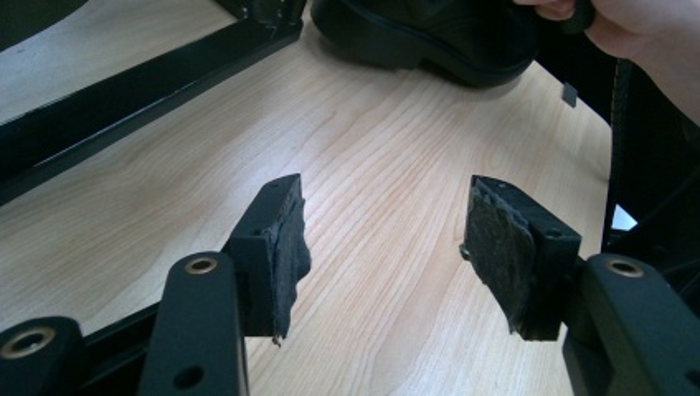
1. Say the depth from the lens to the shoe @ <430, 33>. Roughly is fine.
Approximately 30 centimetres.
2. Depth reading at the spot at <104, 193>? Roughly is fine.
Roughly 18 centimetres from the viewpoint.
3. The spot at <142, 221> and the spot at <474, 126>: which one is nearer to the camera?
The spot at <142, 221> is closer to the camera.
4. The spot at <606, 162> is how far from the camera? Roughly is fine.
Depth: 42 centimetres.
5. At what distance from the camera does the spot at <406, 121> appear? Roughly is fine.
Approximately 30 centimetres.
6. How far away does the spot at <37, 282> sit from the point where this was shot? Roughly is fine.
Maybe 15 centimetres.
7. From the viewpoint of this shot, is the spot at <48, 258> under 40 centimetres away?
yes
